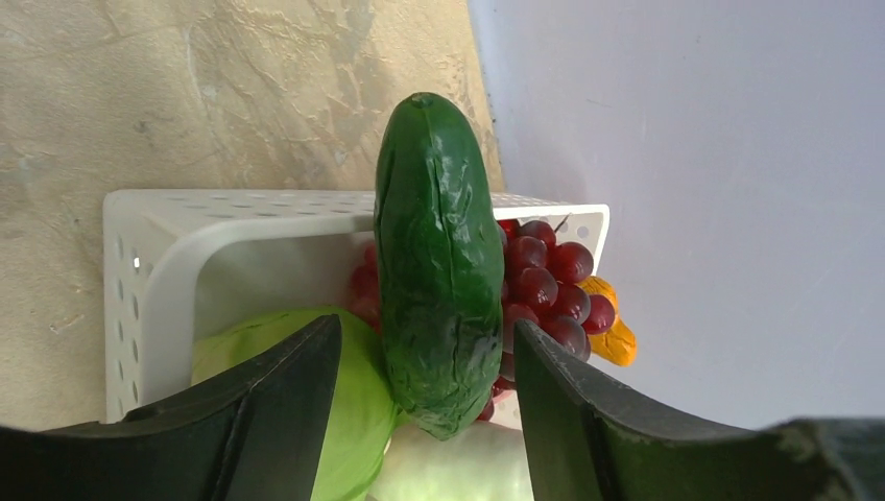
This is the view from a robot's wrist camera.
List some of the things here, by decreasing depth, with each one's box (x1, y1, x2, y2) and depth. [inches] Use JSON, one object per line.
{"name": "orange vegetable", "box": [578, 277, 637, 366], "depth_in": 11.8}
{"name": "white vegetable", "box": [368, 422, 533, 501], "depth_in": 9.3}
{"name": "red grape bunch", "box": [348, 220, 615, 421], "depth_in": 7.6}
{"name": "light green vegetable", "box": [192, 307, 400, 501], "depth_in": 6.5}
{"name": "white plastic basket", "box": [103, 190, 609, 423], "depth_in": 3.9}

